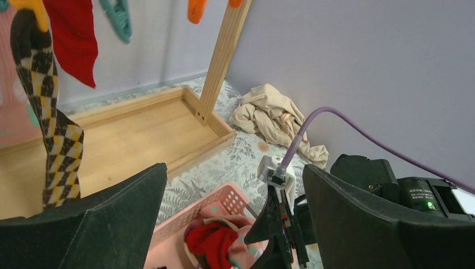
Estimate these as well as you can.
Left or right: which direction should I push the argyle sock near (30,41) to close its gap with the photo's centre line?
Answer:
Right
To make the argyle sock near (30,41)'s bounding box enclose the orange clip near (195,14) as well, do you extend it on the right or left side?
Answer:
Right
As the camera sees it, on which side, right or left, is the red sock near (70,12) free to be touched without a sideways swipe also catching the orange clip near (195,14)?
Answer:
Left
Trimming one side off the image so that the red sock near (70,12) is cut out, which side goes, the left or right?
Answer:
Left
